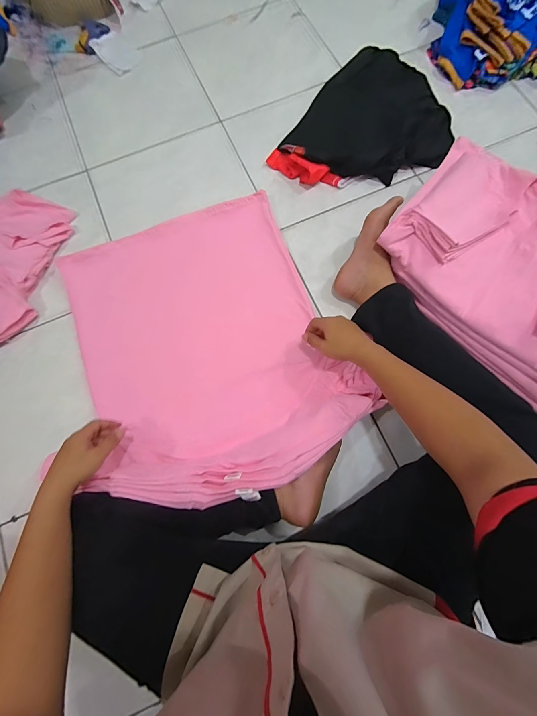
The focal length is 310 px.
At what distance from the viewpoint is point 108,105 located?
0.910 meters

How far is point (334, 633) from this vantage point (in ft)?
0.890

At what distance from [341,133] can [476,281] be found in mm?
523

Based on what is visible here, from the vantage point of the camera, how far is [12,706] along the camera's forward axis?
325 mm

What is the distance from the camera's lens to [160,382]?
719mm

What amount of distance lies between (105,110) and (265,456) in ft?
3.486

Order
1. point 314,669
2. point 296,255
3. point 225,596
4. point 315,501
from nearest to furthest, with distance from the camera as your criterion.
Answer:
point 314,669
point 225,596
point 315,501
point 296,255

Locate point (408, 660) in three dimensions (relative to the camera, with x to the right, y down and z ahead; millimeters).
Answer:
(105, 228, 236)

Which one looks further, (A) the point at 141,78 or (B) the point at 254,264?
(A) the point at 141,78

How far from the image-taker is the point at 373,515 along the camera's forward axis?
530 millimetres

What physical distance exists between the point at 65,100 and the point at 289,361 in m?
1.068

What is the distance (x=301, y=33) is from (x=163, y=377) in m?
1.166

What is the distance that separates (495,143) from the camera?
34.33 inches

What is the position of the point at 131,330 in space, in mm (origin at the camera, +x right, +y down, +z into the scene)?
(-316, -63, 725)

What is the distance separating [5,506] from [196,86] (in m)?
1.198

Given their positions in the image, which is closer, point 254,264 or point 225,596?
point 225,596

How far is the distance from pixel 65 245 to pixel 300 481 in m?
0.800

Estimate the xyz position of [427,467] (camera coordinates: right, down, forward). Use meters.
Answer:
(0.254, 0.175, 0.500)

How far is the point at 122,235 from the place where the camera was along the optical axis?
82.0cm

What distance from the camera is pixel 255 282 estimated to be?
0.761 m

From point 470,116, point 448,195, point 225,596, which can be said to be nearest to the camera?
point 225,596

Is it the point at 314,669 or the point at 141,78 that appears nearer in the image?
the point at 314,669

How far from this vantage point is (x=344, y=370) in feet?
2.173
